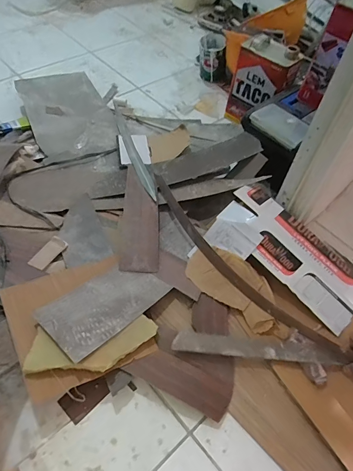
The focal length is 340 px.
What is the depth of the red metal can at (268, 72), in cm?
107.7
